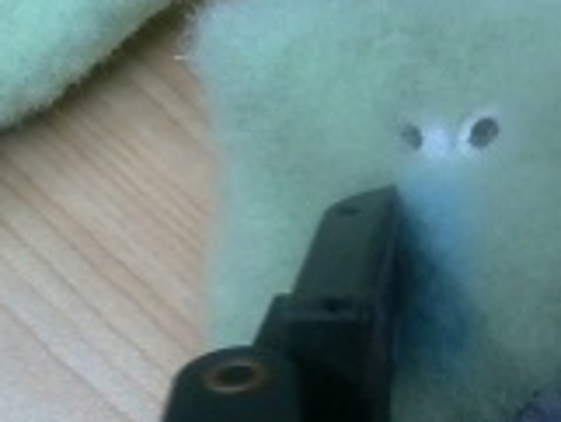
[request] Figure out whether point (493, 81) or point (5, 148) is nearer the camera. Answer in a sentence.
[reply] Between point (5, 148) and point (493, 81), the one that comes first in depth is point (493, 81).
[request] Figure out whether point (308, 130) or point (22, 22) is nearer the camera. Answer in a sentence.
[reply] Between point (22, 22) and point (308, 130), the one that comes first in depth is point (308, 130).
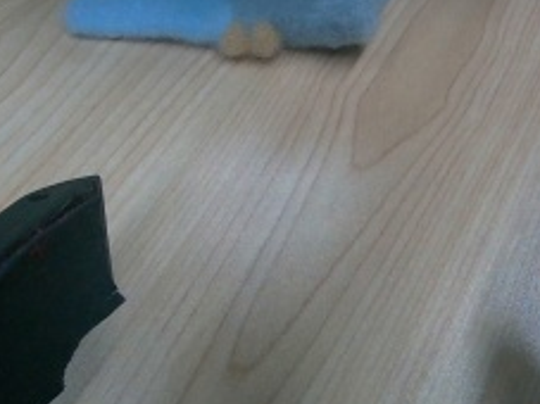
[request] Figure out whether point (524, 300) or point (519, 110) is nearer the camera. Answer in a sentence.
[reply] Between point (519, 110) and point (524, 300), the one that comes first in depth is point (524, 300).
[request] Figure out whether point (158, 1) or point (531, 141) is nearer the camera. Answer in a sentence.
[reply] Between point (531, 141) and point (158, 1), the one that comes first in depth is point (531, 141).
